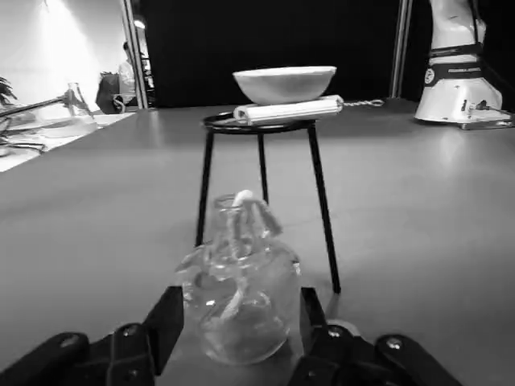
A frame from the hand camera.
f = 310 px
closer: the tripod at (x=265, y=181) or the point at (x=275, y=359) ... The point at (x=275, y=359).
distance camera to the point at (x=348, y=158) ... 56.1 centimeters.
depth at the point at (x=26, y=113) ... 100.9 centimeters.
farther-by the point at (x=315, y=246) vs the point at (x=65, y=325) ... 8.2 centimeters.
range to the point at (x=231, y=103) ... 140.6 centimeters.
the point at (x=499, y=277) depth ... 24.2 centimeters.
